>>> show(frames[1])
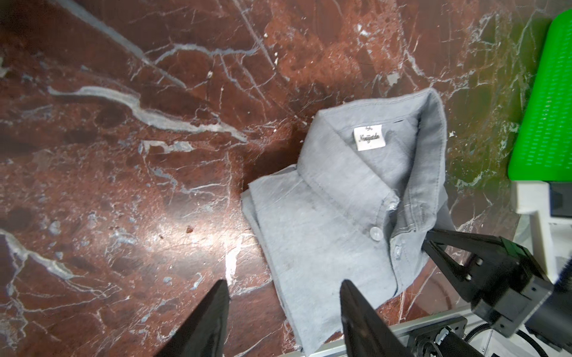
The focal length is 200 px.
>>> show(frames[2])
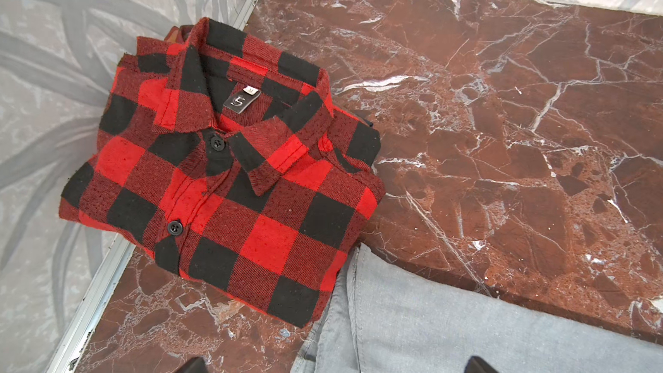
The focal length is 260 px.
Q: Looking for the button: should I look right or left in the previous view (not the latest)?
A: right
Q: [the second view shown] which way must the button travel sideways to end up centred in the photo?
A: right
